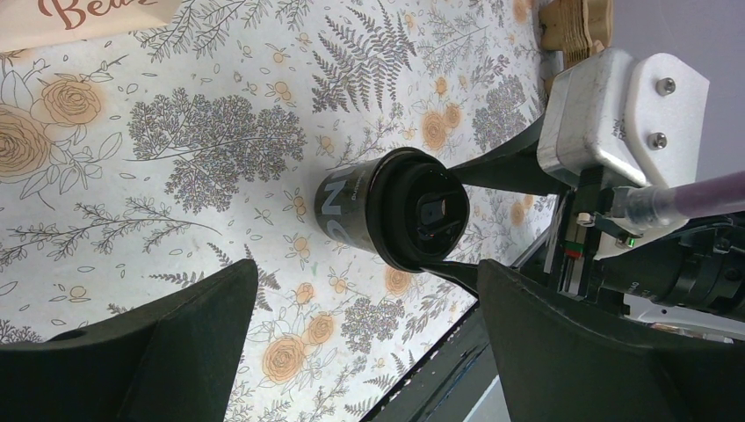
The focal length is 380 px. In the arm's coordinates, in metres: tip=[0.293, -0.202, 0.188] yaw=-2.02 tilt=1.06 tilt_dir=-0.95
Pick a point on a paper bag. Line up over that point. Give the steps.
Paper bag: at (39, 22)
Spot straight below the gripper: (214, 238)
Gap right in the picture ≈ -0.099 m
Gap up in the picture ≈ 0.122 m
Picture right, in the arm's axes = (cos(yaw), sin(yaw)) = (cos(-2.02), sin(-2.02)) = (-0.434, -0.901)
Picture up, in the arm's axes = (-sin(yaw), cos(yaw)) = (0.901, -0.434)
Move = gap right * picture right + gap up * picture up = -0.099 * (-0.434, -0.901) + 0.122 * (0.901, -0.434) = (0.153, 0.036) m
New position = tip + move = (0.293, -0.202) + (0.153, 0.036) = (0.446, -0.166) m
Length of the move = sqrt(0.153^2 + 0.036^2) = 0.157 m
Lined up before moving (within 0.02 m)? 0.157 >= 0.02, so no
